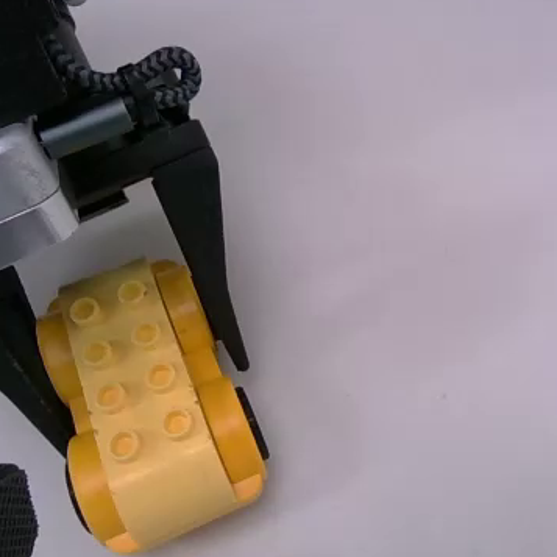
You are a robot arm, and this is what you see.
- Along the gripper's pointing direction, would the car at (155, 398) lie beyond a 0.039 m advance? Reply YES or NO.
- YES.
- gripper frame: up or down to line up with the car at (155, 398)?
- Down.
